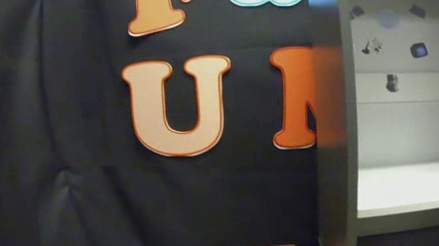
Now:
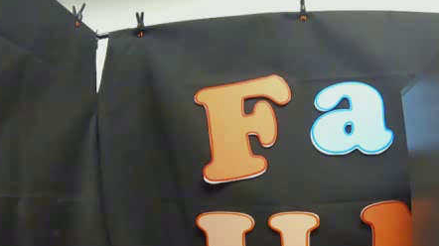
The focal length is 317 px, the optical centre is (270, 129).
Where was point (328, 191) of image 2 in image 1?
[240, 38]
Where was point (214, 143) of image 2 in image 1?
[139, 3]
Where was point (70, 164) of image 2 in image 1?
[14, 35]
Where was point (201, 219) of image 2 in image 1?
[125, 71]
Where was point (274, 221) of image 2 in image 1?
[189, 65]
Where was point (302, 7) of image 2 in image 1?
out of view
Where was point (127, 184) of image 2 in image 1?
[64, 52]
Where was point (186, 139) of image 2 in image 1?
[116, 6]
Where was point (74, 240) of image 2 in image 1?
[14, 101]
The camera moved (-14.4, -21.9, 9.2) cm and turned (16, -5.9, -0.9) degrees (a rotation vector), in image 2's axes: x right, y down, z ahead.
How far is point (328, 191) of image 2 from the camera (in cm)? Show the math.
In image 1: (240, 38)
Lens distortion: too large to triangulate
Depth by eye ≈ 80.3 cm
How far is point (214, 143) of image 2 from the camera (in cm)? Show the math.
In image 1: (139, 3)
Lens distortion: too large to triangulate
Depth by eye ≈ 88.3 cm
